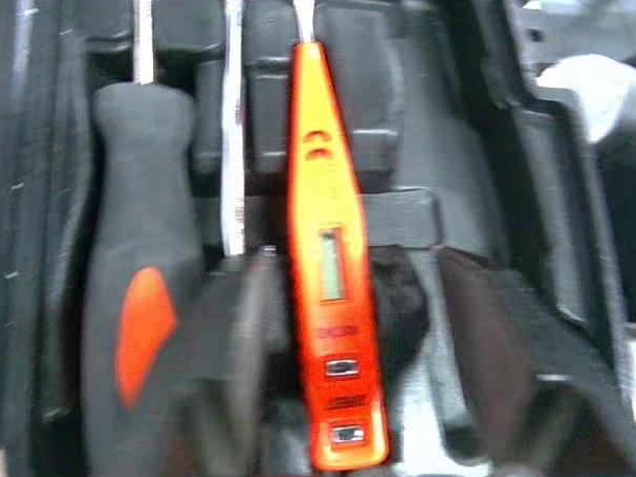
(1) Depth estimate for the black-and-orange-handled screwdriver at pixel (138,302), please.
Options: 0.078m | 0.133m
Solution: 0.078m
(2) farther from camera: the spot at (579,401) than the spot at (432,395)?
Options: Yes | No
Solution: No
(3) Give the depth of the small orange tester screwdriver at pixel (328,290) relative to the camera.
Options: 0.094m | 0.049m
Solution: 0.094m
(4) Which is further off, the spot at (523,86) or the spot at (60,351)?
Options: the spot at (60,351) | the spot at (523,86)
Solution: the spot at (523,86)
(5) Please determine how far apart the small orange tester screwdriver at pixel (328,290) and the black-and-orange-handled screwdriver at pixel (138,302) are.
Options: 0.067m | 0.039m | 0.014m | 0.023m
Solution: 0.039m
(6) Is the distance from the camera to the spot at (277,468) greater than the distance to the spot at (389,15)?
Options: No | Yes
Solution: No
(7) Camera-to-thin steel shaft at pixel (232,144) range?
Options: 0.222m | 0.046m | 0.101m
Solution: 0.101m
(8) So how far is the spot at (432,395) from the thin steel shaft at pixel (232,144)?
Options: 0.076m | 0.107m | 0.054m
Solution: 0.076m
